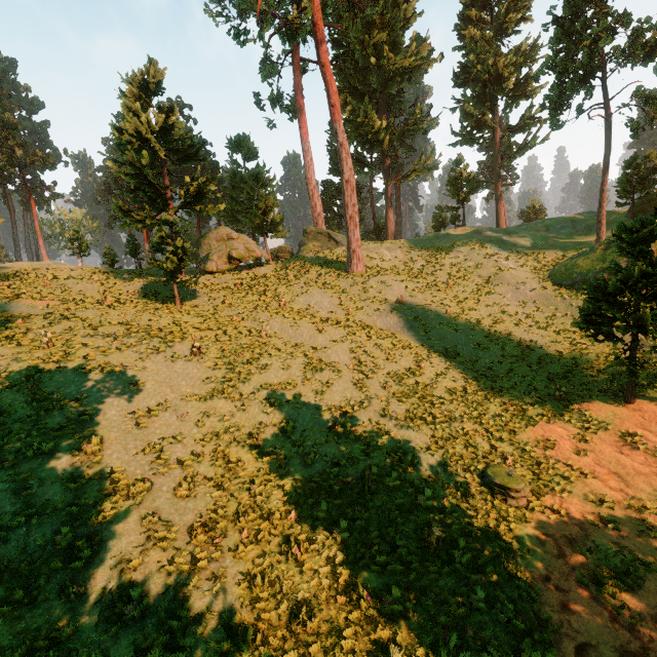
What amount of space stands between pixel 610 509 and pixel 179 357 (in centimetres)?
1818

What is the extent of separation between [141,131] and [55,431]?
22551 millimetres

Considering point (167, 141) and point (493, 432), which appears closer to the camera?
point (493, 432)

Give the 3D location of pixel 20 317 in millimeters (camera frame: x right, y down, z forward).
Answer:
(-16595, -580, 17672)

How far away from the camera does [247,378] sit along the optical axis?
15.5 metres

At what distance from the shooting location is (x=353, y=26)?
3009 cm

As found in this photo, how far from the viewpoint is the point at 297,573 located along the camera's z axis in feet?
29.3

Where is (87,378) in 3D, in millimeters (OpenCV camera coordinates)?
(-9939, 2056, 13562)

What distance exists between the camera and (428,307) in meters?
24.7

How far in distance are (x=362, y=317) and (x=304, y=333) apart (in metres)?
5.35

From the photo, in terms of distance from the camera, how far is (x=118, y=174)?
2447 centimetres

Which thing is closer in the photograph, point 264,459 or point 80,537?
point 80,537

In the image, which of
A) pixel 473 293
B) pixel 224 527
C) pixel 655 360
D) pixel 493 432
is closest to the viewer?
pixel 224 527

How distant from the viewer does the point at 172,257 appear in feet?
68.8

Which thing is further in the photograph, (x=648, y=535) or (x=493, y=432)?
(x=493, y=432)

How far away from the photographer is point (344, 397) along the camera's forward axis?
1580 centimetres

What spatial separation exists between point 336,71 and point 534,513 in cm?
6061

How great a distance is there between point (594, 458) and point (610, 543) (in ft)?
13.3

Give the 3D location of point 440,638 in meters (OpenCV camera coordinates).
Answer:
(2.56, 7.05, 7.48)

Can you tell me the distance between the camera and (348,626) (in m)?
7.86

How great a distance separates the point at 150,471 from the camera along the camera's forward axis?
10883 mm

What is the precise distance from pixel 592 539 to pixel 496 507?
2.70 m

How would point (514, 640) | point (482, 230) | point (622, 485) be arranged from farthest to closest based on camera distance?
point (482, 230), point (622, 485), point (514, 640)
